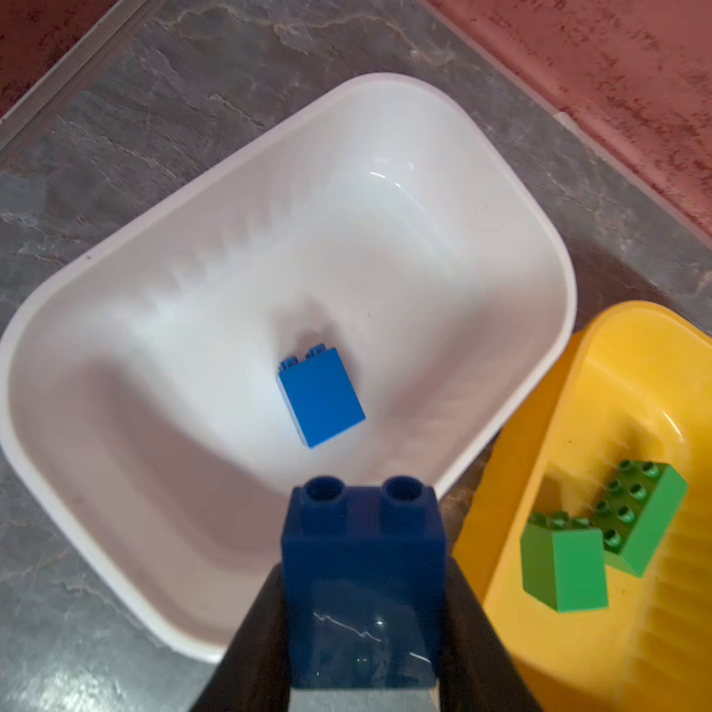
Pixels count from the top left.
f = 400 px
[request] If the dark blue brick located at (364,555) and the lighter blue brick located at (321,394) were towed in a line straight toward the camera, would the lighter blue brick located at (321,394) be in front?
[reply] no
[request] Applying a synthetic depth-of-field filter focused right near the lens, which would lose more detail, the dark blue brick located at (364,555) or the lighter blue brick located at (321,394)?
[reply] the lighter blue brick
